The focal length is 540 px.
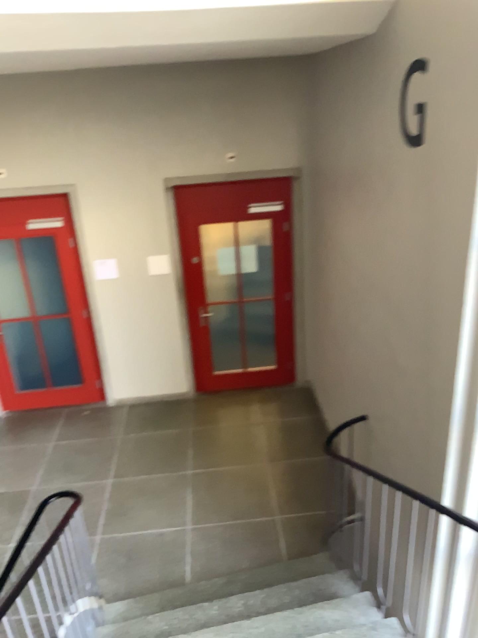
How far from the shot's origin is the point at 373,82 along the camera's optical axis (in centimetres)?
319

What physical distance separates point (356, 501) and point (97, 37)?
310 centimetres

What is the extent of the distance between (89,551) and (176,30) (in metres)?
3.60

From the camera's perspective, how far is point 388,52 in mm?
2924

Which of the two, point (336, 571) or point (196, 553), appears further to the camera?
point (196, 553)

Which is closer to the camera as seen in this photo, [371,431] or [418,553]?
[418,553]

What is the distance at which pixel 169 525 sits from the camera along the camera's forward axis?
4344 mm

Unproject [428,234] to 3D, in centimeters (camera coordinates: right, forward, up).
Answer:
(92, 264, 41)

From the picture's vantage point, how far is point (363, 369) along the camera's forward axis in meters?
3.98

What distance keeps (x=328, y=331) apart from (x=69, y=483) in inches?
107

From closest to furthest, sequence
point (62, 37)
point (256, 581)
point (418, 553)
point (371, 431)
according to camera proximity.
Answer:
point (62, 37)
point (418, 553)
point (256, 581)
point (371, 431)

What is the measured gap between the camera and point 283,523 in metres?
4.28

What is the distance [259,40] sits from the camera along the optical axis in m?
3.11

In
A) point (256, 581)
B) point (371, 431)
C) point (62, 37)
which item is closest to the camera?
point (62, 37)

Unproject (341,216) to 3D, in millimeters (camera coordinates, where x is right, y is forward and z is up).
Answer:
(796, 4227, 789)

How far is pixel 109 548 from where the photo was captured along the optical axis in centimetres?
412

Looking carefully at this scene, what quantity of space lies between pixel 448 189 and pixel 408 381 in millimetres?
1188

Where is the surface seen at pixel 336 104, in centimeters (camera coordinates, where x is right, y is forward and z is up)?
(72, 402, 159)

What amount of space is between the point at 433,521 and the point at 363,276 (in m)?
1.74

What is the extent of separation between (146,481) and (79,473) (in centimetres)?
64

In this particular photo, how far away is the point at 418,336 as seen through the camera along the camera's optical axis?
290 cm

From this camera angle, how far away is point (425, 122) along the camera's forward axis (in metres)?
2.55
